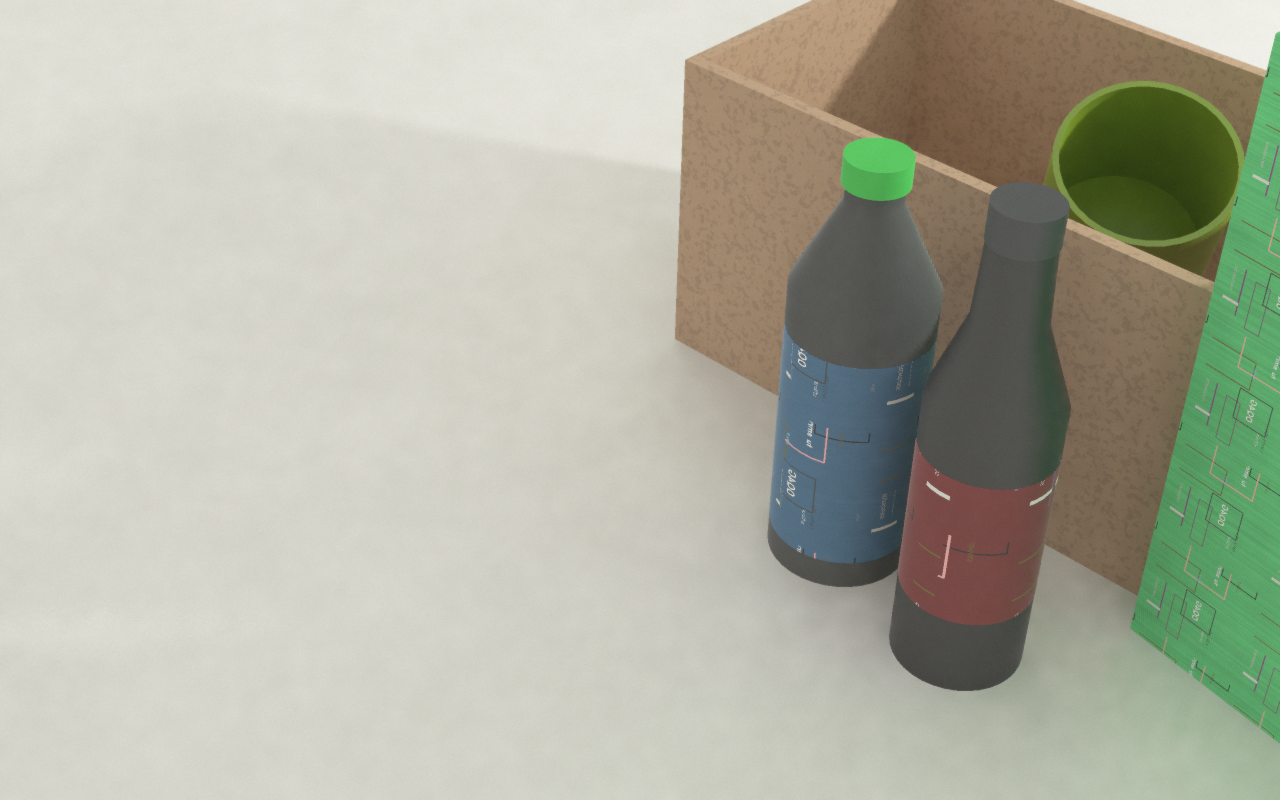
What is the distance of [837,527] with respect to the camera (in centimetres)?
84.4

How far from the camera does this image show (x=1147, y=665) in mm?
828

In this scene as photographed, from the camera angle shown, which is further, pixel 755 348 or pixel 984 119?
pixel 984 119

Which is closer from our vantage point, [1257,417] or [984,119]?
[1257,417]

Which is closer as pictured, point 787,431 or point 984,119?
point 787,431

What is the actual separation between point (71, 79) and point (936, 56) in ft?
1.937

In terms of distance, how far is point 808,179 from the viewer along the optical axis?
0.898m

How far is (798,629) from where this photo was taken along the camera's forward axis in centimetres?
84.2

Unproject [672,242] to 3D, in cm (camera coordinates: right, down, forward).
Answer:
(1.9, -9.4, 110.5)

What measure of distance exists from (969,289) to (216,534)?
1.230 feet

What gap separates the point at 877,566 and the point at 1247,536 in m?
0.172

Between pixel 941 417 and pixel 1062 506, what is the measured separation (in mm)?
161

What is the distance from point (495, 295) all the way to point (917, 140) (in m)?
0.267

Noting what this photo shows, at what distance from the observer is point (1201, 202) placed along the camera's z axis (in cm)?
91.2

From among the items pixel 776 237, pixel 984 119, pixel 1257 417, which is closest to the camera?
pixel 1257 417

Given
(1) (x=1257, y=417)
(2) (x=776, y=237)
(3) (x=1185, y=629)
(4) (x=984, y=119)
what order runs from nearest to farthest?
(1) (x=1257, y=417), (3) (x=1185, y=629), (2) (x=776, y=237), (4) (x=984, y=119)

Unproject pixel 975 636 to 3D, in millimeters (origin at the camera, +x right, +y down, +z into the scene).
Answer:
(144, 101, 793)

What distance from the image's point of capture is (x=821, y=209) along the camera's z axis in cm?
90.1

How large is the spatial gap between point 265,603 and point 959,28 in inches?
19.68

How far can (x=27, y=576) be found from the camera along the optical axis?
2.825 ft

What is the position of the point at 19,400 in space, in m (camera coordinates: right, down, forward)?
(-0.325, 0.000, 0.969)

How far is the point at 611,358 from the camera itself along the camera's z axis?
3.309 ft

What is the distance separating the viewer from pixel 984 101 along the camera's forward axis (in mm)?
1048
